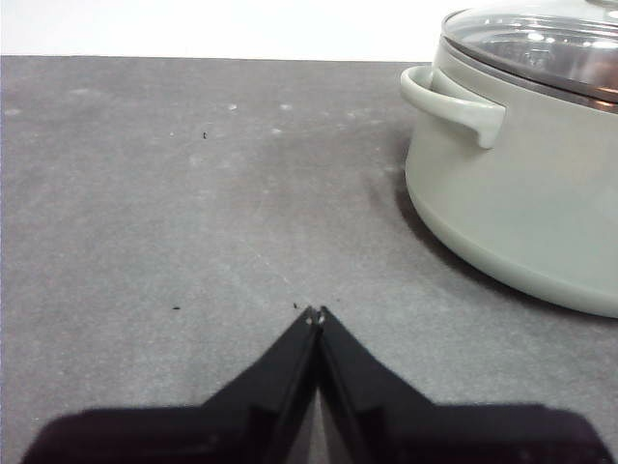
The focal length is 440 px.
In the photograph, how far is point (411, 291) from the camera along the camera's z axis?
28.9 cm

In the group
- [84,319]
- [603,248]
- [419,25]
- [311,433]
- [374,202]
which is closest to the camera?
[311,433]

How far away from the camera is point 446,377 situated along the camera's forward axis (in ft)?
0.781

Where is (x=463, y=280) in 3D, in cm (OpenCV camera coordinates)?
(10.1, 3.3, 30.1)

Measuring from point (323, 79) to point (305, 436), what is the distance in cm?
58.2

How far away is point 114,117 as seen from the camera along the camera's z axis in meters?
0.479

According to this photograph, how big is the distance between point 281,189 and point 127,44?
44.3cm

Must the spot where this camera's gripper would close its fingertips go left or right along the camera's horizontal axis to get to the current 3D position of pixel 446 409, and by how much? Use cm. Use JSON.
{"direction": "right", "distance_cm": 1.7}

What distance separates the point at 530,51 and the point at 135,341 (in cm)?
36.2

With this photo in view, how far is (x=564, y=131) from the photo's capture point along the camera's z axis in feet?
0.705

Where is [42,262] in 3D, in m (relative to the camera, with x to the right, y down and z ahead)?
(-0.179, 0.020, 0.289)

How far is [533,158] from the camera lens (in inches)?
9.01

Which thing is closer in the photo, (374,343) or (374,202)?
(374,343)

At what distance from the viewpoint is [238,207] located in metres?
0.355

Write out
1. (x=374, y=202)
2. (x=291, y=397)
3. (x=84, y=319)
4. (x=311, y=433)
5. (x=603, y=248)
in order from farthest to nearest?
1. (x=374, y=202)
2. (x=84, y=319)
3. (x=603, y=248)
4. (x=311, y=433)
5. (x=291, y=397)

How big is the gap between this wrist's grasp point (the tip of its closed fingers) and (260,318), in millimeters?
137

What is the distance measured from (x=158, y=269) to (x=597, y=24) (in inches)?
15.58

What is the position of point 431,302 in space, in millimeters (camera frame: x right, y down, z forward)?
(74, 45, 283)

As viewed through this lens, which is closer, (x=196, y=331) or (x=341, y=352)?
(x=341, y=352)

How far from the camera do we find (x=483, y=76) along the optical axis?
23.9cm

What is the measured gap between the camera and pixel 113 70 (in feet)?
1.978

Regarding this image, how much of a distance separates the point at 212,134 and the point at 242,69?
232 mm

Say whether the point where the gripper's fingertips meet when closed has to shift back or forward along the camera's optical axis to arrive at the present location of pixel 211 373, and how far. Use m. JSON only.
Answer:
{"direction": "forward", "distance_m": 0.098}

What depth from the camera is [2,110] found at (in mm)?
474

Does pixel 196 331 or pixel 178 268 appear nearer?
pixel 196 331

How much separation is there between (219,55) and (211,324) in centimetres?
54.6

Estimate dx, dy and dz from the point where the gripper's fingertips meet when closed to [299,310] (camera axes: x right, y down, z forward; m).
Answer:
(-0.010, 0.021, 0.137)
